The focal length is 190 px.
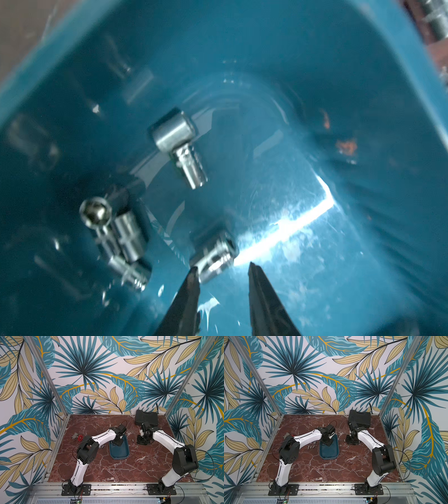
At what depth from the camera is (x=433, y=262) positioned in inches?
3.05

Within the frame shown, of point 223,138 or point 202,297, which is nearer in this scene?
point 223,138

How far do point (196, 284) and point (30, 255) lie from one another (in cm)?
8.0

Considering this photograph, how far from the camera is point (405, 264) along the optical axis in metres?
0.102

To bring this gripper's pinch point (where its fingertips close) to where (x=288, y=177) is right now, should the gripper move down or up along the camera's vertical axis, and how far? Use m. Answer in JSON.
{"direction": "up", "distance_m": 0.045}

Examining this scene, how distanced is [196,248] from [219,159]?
0.057 metres

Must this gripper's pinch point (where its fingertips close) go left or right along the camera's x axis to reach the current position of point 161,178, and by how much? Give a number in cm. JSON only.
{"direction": "left", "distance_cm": 3.8}

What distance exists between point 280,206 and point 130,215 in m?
0.089

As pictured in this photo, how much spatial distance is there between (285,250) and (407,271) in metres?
0.066

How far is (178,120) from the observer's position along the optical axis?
0.316 feet

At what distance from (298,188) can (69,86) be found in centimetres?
11.1

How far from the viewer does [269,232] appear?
0.391ft

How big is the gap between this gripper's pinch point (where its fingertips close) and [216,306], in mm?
53

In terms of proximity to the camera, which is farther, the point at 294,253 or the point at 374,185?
the point at 294,253

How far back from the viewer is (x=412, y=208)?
6.7 cm

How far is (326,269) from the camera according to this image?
0.124m

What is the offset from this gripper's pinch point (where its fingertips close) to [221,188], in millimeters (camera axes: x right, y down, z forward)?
(-2, -38, 18)

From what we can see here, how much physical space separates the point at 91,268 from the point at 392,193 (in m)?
0.158

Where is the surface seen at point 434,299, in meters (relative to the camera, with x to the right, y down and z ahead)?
(0.110, 0.064, 0.098)

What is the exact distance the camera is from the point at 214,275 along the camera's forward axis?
0.113 meters

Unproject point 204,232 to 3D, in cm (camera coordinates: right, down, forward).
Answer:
(-1.2, 3.8, 12.0)

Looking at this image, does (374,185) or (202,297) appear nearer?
(374,185)

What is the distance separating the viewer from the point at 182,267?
12.5 centimetres

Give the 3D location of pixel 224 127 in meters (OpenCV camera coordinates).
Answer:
(0.001, -0.022, 0.106)

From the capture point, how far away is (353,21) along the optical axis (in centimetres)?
4.1
